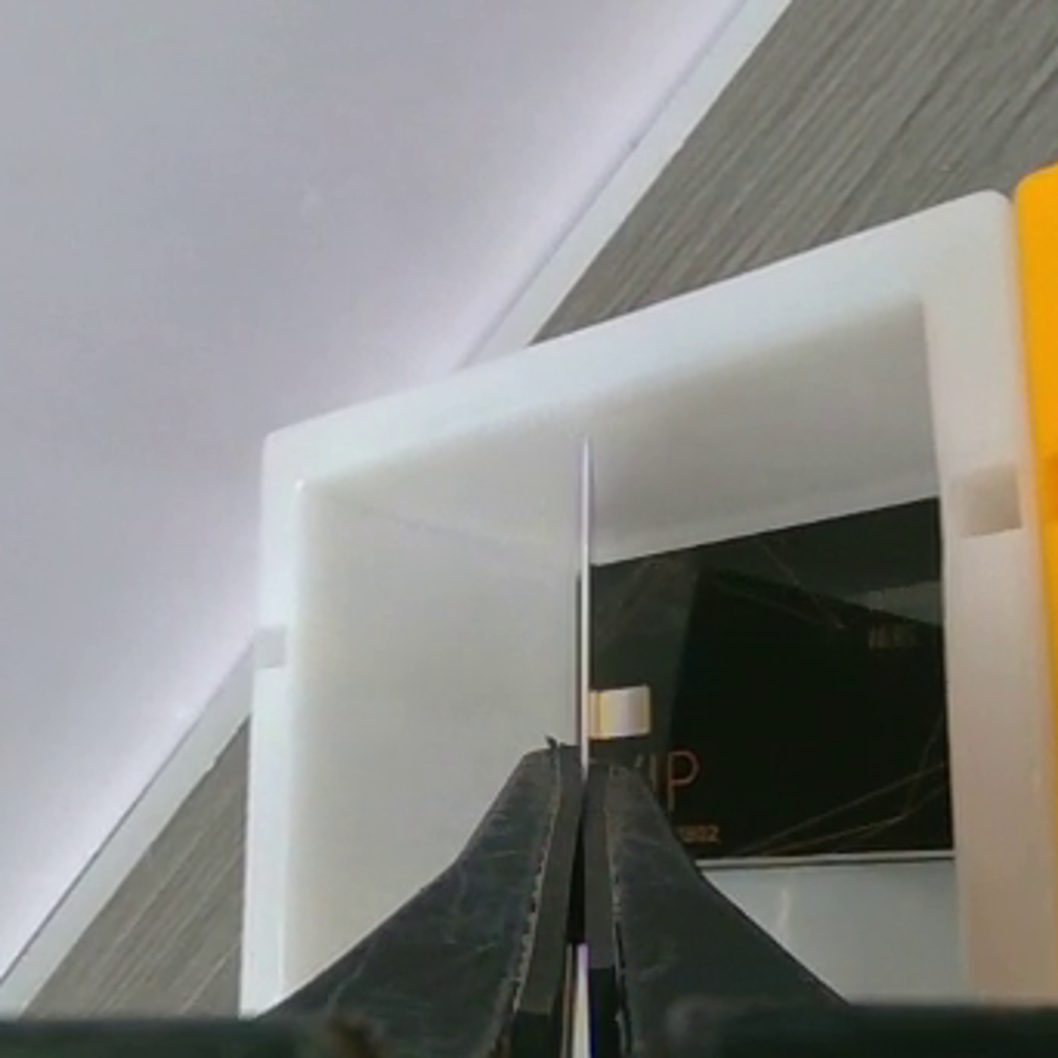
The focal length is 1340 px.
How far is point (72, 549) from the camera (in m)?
0.29
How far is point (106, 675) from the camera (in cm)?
32.2
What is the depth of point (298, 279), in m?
0.27
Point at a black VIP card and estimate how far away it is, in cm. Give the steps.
Location: (765, 635)
Endpoints: (761, 533), (774, 858)
Size in pixels = √((774 − 761)² + (858 − 533)²) = 325 px
Real size ≈ 5.3 cm
Distance from the camera = focal length × real size / size in pixels = 1340 × 5.3 / 325 = 21.9 cm
